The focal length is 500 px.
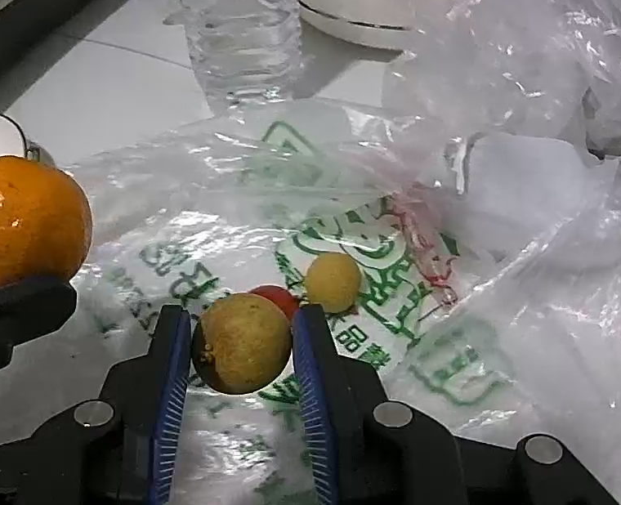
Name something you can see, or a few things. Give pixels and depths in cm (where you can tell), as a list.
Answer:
- small yellow fruit (331,282): 21.5 cm
- stove (2,25): 32.0 cm
- small yellow-green fruit (241,343): 11.8 cm
- bag (493,347): 20.4 cm
- red cherry tomato (276,300)

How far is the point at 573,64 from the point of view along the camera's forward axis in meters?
0.168

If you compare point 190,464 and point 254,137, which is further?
point 254,137

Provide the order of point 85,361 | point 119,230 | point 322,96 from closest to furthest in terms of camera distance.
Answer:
point 85,361, point 119,230, point 322,96

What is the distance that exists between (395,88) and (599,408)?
17.0 centimetres

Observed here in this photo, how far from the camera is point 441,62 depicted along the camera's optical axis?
7.98 inches

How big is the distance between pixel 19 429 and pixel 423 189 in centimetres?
19.9

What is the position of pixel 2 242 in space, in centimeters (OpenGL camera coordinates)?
(-7.7, 0.1, -11.0)

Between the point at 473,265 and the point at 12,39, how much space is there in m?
0.402

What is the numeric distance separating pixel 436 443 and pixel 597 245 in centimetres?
15.0

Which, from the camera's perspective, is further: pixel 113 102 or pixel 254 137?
pixel 113 102

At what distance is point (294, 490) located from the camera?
0.176 m

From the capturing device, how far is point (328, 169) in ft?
0.802

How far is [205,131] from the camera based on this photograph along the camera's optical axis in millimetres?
239

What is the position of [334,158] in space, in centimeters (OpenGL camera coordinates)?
(1.2, 4.5, -23.9)

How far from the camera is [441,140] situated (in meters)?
0.191

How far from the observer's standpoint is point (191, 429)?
0.192 m

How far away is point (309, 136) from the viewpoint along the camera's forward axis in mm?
241
